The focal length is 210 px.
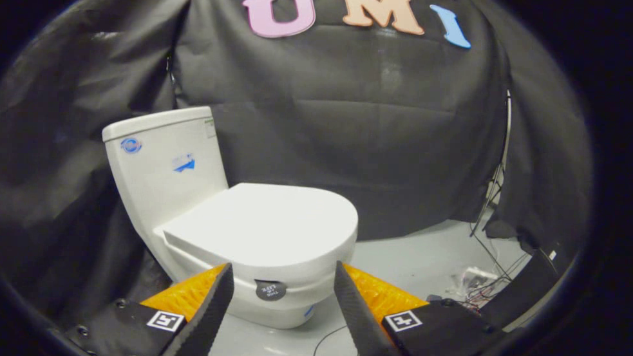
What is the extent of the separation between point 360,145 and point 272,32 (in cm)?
58.5

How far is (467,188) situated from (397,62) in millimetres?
683

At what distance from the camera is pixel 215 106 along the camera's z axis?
0.674m

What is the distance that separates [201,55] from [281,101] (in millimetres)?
420

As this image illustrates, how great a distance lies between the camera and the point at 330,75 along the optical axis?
2.097 ft

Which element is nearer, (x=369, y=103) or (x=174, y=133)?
(x=174, y=133)

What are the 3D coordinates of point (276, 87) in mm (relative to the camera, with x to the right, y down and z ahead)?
(-129, -364, 663)

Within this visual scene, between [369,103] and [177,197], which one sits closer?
[177,197]

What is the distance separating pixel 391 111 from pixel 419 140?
0.166 m

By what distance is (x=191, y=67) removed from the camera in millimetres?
612

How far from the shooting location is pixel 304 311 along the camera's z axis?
379 millimetres

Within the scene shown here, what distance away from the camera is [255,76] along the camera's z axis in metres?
0.652

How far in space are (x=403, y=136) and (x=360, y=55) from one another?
0.363 metres

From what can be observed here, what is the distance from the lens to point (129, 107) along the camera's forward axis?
0.443m

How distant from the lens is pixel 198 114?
0.473 meters

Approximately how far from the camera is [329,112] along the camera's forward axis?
68.4cm

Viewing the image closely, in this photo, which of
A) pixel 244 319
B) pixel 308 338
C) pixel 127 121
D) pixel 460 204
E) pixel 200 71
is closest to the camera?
pixel 127 121

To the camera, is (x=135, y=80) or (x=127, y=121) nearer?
(x=127, y=121)

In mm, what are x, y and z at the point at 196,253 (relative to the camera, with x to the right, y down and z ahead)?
(-200, 148, 294)

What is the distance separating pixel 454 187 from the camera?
31.01 inches

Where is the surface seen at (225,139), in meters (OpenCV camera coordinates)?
(-0.332, -0.169, 0.720)

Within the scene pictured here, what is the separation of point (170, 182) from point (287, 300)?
38.2cm

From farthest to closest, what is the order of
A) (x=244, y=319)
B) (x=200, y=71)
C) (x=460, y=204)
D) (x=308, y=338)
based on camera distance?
(x=460, y=204) > (x=200, y=71) > (x=244, y=319) > (x=308, y=338)
